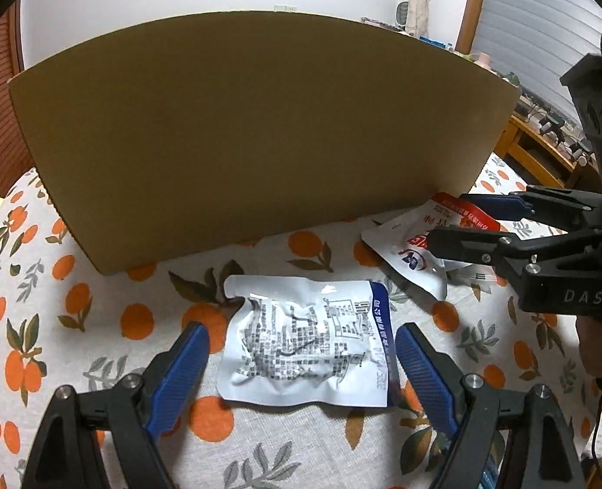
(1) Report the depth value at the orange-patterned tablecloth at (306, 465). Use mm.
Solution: 84
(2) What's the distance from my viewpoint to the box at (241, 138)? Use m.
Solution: 0.103
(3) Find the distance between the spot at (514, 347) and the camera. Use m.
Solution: 0.126
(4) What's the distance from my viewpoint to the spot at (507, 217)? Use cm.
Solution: 14.9
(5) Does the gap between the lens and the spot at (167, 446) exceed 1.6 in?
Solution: Yes.
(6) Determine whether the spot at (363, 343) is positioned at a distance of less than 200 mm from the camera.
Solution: Yes.
